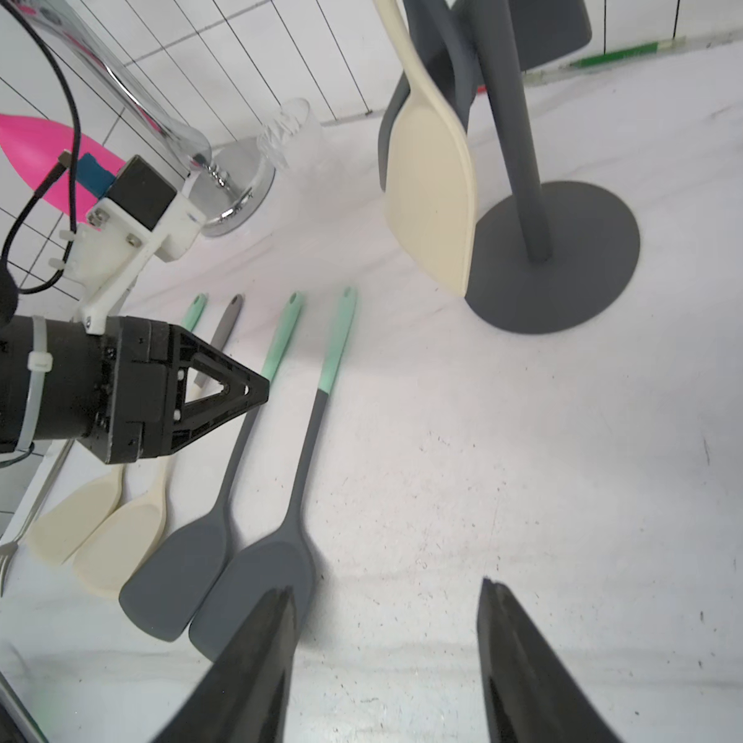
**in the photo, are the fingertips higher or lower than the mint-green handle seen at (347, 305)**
Lower.

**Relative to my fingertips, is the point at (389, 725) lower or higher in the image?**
Lower.

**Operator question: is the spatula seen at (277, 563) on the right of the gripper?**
No.

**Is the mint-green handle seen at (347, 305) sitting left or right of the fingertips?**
left

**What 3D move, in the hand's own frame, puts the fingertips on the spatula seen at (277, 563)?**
Left: 8.6 centimeters / down: 18.9 centimeters / forward: 17.0 centimeters.

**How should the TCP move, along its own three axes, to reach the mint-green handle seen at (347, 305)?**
Left: 3.9 centimeters / down: 4.5 centimeters / forward: 34.3 centimeters.

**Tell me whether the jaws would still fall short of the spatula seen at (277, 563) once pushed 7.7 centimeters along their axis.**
Yes.

